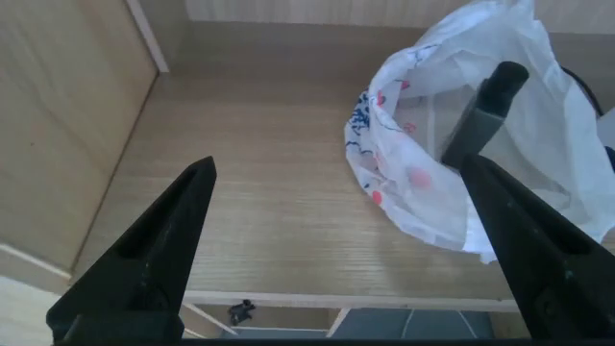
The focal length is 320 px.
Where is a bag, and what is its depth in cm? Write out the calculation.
Pixel: (545, 147)
Endpoints: (382, 207), (583, 95)
Size in pixels = sqrt((583 - 382)^2 + (207 - 95)^2) = 230 px
Physical size ≈ 23.8 cm
Depth = focal length * physical size / size in pixels = 320 * 23.8 / 230 = 33.1 cm
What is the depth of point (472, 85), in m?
0.447
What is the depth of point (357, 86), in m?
0.456
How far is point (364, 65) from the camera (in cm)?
48.2
